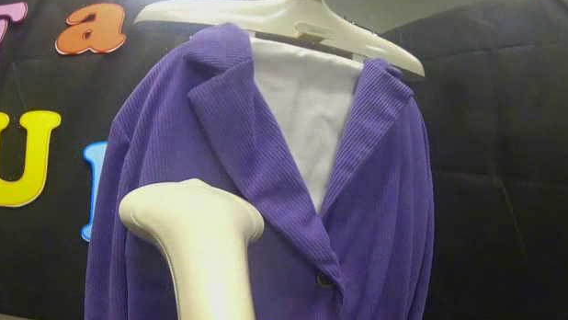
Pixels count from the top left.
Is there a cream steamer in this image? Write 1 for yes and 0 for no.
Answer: 1
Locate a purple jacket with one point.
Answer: (x=299, y=268)
